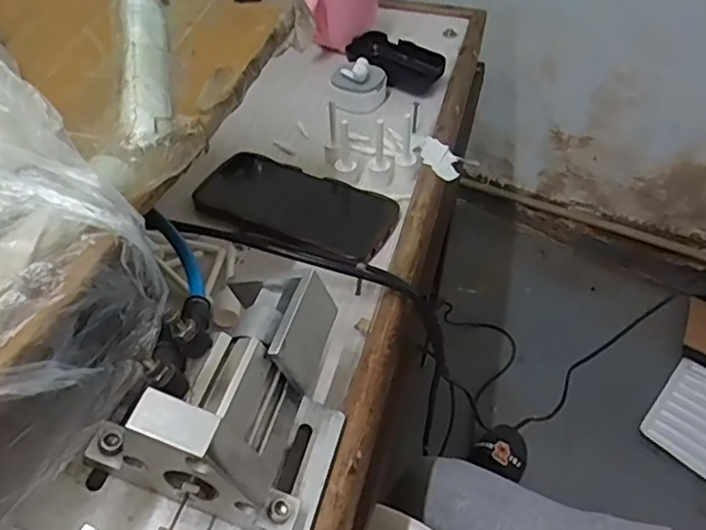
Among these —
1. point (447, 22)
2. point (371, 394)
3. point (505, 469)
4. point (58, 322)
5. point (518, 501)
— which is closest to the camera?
point (58, 322)

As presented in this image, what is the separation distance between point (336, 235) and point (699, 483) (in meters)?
0.950

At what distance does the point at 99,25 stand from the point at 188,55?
0.078 metres

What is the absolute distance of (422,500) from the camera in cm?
60.3

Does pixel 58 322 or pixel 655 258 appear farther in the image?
pixel 655 258

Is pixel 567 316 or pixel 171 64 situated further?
pixel 567 316

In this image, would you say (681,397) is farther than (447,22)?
Yes

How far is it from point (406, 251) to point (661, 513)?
971 millimetres

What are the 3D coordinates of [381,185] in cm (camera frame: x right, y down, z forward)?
(2.5, -7.1, 54.3)

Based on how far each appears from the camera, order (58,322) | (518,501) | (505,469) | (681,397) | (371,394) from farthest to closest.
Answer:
(681,397) → (505,469) → (518,501) → (371,394) → (58,322)

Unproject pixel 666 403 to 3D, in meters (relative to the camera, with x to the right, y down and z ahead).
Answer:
(0.631, 0.278, 1.227)

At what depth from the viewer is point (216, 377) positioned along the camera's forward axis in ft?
0.968

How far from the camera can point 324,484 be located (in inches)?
13.34

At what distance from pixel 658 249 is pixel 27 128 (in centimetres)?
145.9

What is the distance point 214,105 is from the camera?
350mm

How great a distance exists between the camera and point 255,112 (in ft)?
2.072

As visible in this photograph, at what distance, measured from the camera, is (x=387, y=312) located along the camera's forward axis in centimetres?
43.3

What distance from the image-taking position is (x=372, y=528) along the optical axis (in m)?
0.520

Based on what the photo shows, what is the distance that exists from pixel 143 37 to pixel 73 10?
0.093 meters

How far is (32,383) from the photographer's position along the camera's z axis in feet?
0.744

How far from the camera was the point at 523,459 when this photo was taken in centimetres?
109.6

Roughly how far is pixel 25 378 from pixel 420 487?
1.505 ft

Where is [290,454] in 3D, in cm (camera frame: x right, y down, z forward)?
(-3.5, 10.8, 34.8)
